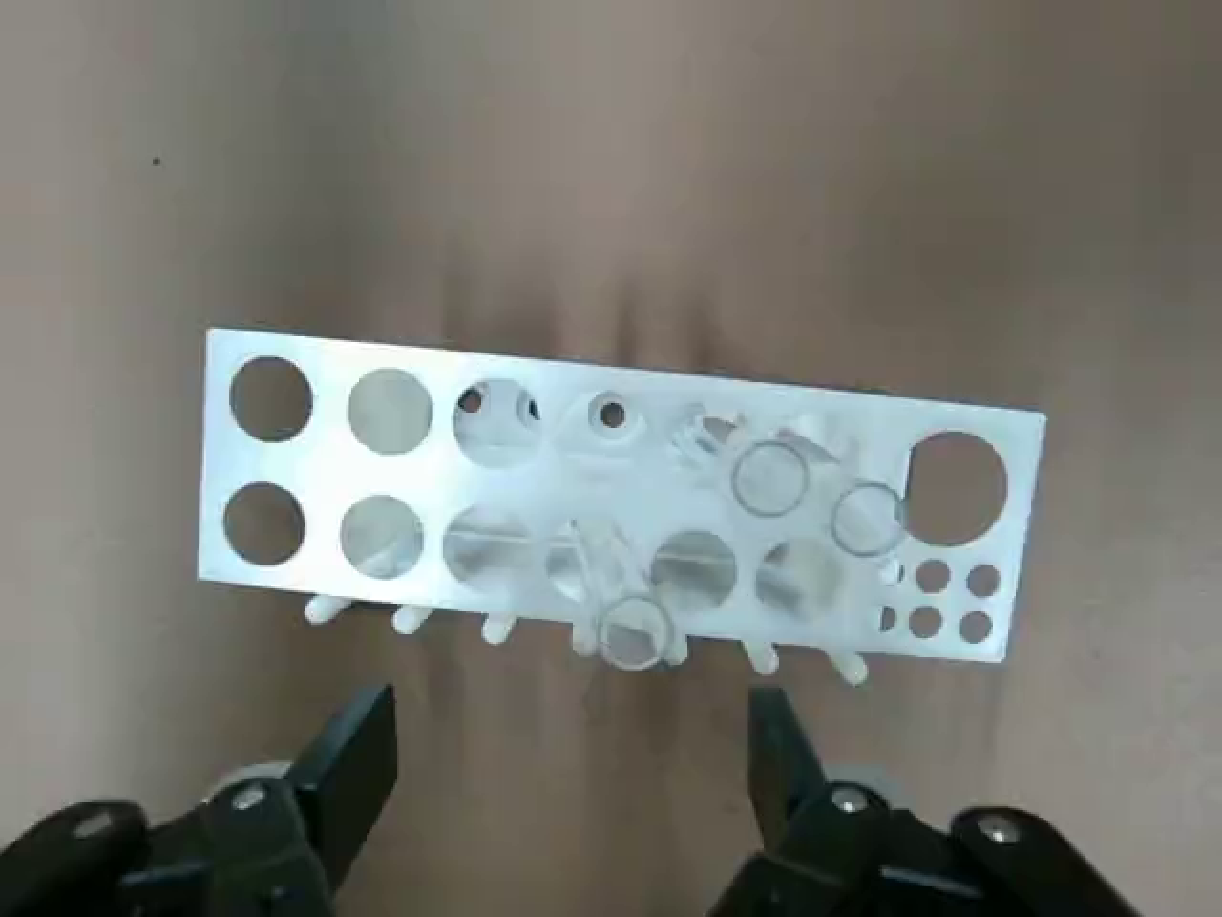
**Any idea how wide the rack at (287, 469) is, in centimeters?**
Approximately 7.6 cm.

